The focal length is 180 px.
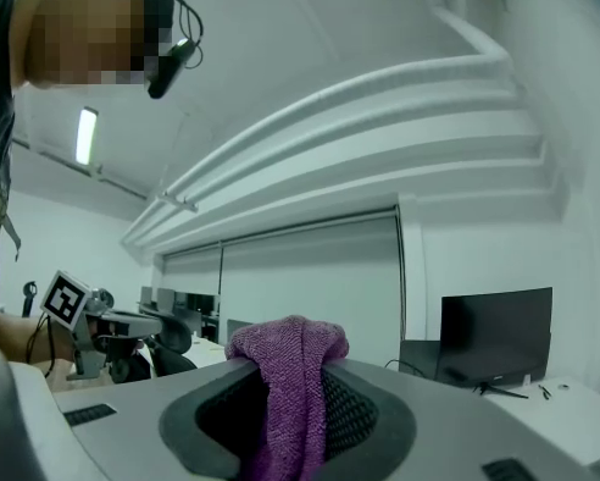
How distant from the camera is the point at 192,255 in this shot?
2.257 metres

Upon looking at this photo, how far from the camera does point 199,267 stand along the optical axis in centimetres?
209.9

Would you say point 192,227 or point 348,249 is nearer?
point 348,249

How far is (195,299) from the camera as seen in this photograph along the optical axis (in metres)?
1.979

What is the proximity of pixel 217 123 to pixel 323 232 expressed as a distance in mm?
1891

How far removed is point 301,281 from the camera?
1.391m

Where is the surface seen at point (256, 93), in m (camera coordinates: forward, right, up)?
(1.668, -0.435, 1.560)

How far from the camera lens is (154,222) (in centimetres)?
196.0

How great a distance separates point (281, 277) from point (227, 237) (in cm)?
79.1

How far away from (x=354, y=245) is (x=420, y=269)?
0.492 metres

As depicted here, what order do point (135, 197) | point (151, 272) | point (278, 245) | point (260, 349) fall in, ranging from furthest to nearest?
point (135, 197)
point (151, 272)
point (278, 245)
point (260, 349)

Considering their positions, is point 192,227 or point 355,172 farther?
point 192,227

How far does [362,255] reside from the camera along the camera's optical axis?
1.218m

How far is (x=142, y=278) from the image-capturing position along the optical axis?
260.0 cm

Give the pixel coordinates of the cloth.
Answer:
[288,426]

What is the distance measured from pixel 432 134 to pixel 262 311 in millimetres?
1747

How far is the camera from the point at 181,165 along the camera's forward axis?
2437mm

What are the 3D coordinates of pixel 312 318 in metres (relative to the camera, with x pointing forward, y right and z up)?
(1.271, 0.097, -0.564)
